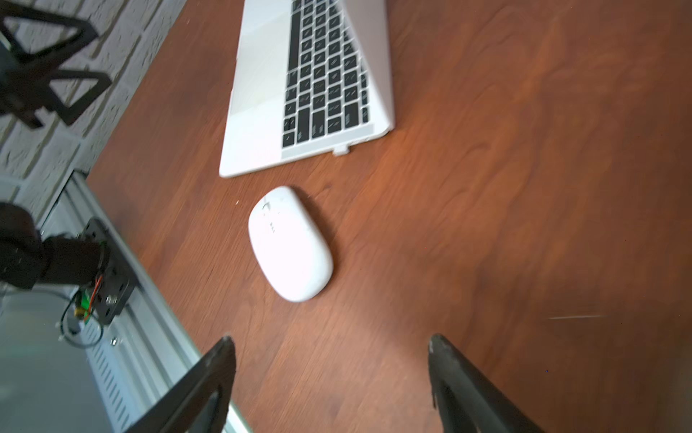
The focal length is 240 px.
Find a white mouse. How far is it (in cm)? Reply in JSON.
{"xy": [289, 245], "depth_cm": 21.2}
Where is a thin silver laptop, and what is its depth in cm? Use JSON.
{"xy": [311, 95], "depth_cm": 28.0}
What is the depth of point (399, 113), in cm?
23.2
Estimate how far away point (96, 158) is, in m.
0.564
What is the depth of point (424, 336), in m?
0.174
